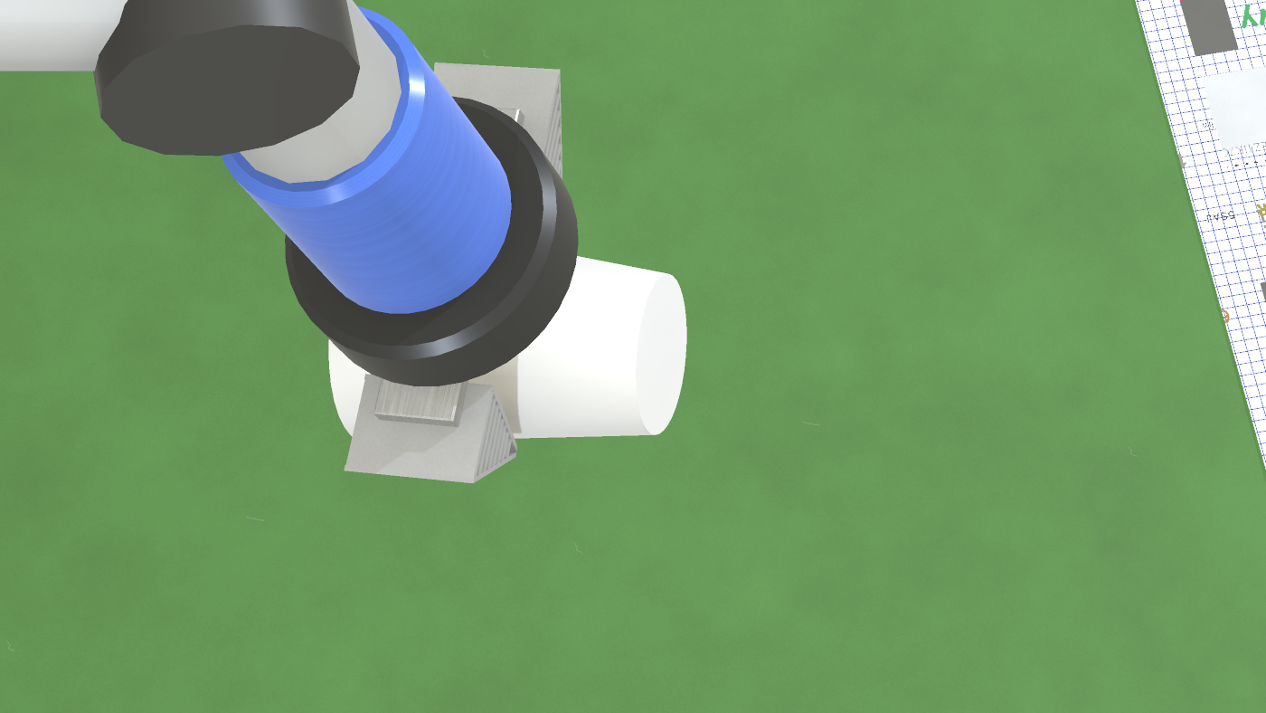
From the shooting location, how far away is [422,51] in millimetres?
1322

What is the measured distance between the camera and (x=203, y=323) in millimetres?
1275

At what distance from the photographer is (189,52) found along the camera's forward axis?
2.391 ft

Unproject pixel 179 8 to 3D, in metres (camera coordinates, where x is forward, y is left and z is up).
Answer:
(0.724, 0.101, 0.077)

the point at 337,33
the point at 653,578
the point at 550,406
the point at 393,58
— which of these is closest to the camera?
the point at 337,33

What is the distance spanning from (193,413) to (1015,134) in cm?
34.4

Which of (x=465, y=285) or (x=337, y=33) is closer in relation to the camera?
(x=337, y=33)

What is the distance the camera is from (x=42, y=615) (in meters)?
1.227

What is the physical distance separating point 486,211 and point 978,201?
464 millimetres

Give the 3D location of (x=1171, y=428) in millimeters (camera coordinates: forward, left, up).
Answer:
(1256, -207, -28)

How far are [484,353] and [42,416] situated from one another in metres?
0.416

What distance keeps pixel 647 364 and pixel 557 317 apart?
30 mm

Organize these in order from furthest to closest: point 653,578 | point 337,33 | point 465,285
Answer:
point 653,578, point 465,285, point 337,33

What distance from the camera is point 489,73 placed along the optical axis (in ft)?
3.095

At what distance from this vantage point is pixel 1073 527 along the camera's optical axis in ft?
4.069

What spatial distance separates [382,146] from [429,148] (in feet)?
0.052

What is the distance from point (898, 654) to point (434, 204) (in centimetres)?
43.6

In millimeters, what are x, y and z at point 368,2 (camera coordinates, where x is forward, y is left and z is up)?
(1331, 108, 144)

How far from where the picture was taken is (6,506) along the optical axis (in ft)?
4.084

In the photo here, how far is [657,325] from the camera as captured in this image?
95.6 centimetres

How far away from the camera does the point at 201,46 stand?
727 millimetres

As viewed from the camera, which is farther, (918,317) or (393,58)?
(918,317)
